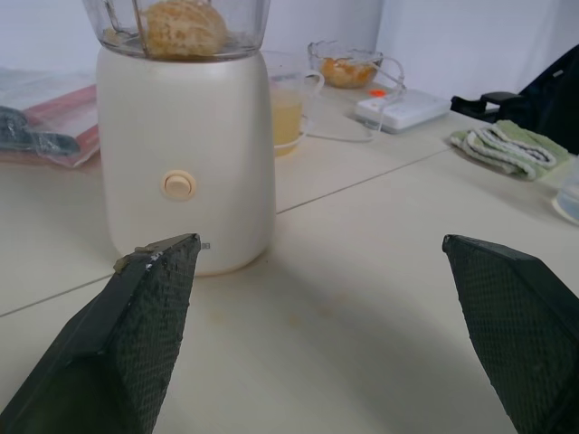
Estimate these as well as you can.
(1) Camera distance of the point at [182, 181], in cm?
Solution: The depth is 22.4 centimeters.
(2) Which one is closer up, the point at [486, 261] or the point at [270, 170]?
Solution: It looks like the point at [486, 261] is nearer.
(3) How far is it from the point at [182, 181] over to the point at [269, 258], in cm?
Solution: I get 10.2 centimeters.
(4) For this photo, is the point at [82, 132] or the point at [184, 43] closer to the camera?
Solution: The nearer one is the point at [184, 43].
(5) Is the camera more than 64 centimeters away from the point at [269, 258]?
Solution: no
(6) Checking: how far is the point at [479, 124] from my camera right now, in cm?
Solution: It's 63.0 centimeters away.
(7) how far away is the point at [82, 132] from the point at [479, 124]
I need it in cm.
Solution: Looks like 61.3 centimeters.
